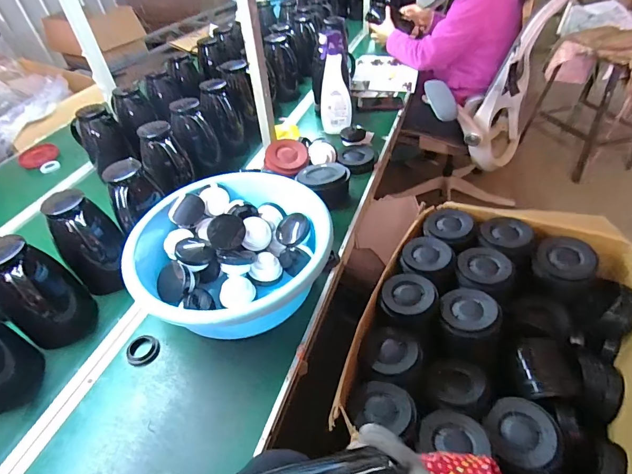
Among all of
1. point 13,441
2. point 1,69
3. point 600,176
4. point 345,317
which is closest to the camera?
point 13,441

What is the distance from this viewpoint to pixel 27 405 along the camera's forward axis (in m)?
0.61

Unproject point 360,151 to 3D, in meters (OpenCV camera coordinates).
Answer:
(0.126, -0.245, 1.069)

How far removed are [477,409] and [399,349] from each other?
0.17 meters

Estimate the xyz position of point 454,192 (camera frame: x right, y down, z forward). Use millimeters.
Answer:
(676, -219, 1840)

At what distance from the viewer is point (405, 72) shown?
1.43 meters

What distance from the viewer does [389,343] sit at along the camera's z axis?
2.508ft

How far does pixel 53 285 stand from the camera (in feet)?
2.24

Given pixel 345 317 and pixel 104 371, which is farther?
pixel 345 317

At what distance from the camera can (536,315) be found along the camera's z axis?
2.697 ft

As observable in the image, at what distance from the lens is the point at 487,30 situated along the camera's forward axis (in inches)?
51.69

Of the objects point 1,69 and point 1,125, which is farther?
point 1,69

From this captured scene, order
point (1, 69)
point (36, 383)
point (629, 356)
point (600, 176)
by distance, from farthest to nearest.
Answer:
point (600, 176)
point (1, 69)
point (629, 356)
point (36, 383)

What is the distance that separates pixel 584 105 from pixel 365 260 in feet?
6.36

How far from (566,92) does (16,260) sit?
260.5 cm

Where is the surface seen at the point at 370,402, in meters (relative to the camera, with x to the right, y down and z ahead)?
(0.100, 0.305, 0.688)

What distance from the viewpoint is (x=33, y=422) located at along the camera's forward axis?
58.2cm

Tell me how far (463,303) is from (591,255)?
1.025 feet

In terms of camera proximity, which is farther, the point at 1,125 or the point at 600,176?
the point at 600,176

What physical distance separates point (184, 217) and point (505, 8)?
125.9 centimetres

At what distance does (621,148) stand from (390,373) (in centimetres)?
205.5

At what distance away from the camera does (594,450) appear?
68.1cm

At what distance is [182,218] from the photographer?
80.9 centimetres
